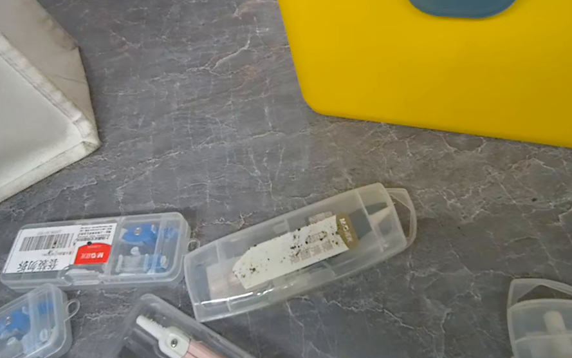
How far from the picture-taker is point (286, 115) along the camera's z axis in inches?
13.18

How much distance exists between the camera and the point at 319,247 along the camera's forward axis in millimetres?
250

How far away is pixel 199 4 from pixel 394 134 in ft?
0.839

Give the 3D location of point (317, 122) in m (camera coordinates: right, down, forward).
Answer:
(0.023, -0.040, 0.324)

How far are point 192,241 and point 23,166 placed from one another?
6.22 inches

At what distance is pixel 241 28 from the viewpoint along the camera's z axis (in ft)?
1.324

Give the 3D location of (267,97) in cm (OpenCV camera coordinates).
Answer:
(-1.5, -6.3, 34.9)

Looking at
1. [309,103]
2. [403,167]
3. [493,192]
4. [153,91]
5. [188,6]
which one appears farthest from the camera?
[188,6]

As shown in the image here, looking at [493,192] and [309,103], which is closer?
[493,192]

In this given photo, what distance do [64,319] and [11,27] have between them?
191 mm

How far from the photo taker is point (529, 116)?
0.850 feet

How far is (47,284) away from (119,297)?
4.9cm

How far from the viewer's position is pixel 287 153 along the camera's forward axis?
0.315 m

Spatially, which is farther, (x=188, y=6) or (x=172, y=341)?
(x=188, y=6)

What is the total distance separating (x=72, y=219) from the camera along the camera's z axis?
32.0 cm

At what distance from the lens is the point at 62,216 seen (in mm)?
323

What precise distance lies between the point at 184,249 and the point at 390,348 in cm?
13.5

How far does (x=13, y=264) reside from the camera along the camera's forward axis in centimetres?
28.7

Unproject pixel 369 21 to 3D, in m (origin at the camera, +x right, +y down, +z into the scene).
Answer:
(0.044, -0.079, 0.231)

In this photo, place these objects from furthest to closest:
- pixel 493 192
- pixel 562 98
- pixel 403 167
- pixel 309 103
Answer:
pixel 309 103, pixel 403 167, pixel 493 192, pixel 562 98

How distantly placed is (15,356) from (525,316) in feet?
0.929

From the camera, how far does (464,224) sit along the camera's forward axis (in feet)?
0.860

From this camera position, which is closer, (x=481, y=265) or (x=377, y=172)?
(x=481, y=265)
